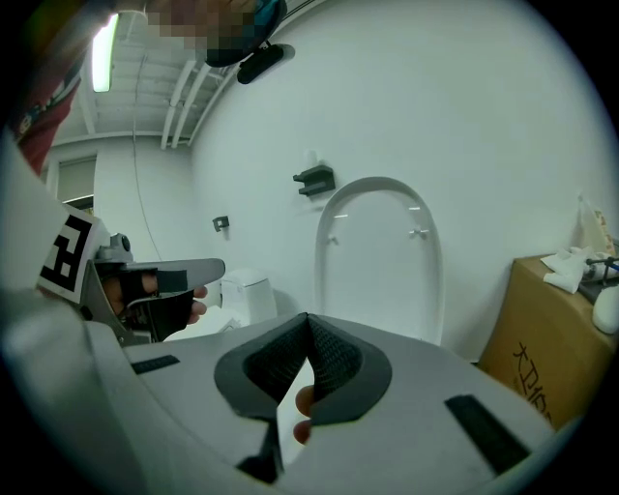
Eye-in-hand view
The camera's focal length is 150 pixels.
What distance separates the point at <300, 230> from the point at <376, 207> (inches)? 18.4 in or so.
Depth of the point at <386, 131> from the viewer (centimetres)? Maybe 43.1 cm.
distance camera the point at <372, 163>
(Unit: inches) Estimated at 19.6 in.
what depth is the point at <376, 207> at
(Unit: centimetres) Roughly 38.5 cm from the viewpoint.
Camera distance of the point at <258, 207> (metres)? 0.943 m.
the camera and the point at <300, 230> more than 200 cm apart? no
